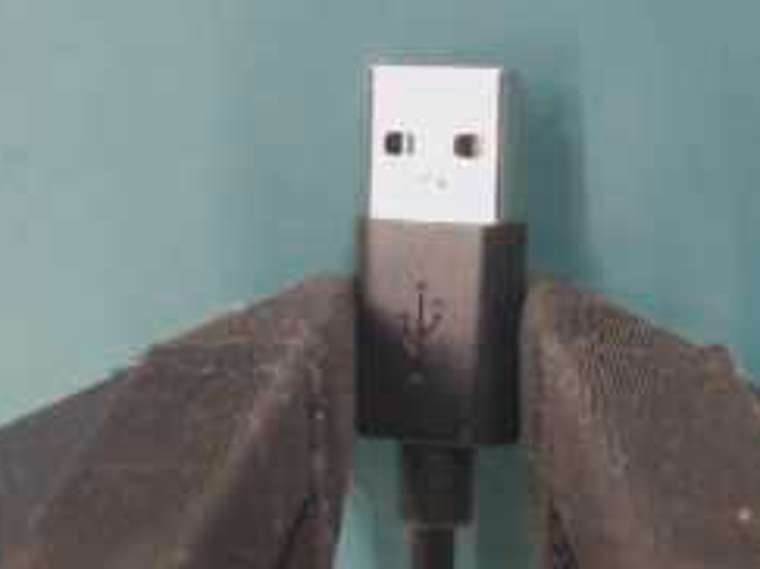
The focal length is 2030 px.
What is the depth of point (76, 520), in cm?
9.0
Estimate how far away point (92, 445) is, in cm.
10.1
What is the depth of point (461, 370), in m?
0.161
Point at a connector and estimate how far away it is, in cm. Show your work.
Position in the image: (436, 239)
Edges: (442, 67), (442, 445)
Span in the image = 445 - 67 = 378 px
True span ~ 3.0 cm
Depth = focal length * true span / span in the image = 2030 * 3.0 / 378 = 16.1 cm
